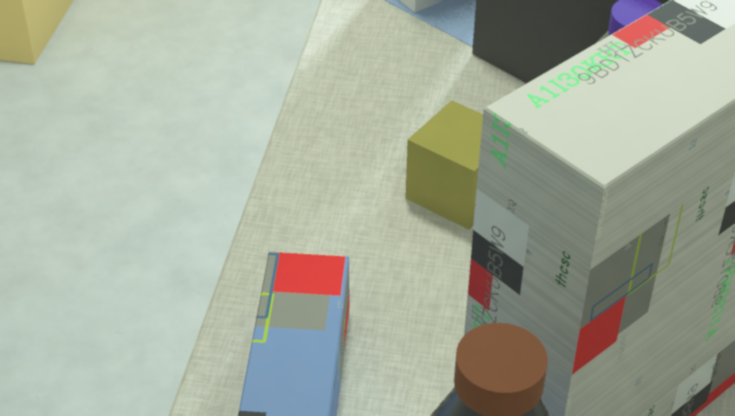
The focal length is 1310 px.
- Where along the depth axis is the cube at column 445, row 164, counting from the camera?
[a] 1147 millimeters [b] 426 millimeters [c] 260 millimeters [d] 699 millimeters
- d
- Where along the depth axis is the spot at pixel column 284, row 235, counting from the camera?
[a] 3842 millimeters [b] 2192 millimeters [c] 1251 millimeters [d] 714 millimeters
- d
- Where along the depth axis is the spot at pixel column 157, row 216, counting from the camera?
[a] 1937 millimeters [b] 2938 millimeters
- a
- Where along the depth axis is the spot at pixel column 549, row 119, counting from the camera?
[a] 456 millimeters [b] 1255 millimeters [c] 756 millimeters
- a
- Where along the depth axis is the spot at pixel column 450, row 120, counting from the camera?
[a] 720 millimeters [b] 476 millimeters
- a
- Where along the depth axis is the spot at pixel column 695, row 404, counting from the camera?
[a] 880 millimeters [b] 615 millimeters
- b
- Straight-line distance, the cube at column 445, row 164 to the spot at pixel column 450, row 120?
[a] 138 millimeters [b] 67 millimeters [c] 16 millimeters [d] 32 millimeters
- d
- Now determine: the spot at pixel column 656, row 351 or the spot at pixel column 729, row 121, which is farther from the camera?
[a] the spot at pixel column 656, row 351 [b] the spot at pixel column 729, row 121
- a
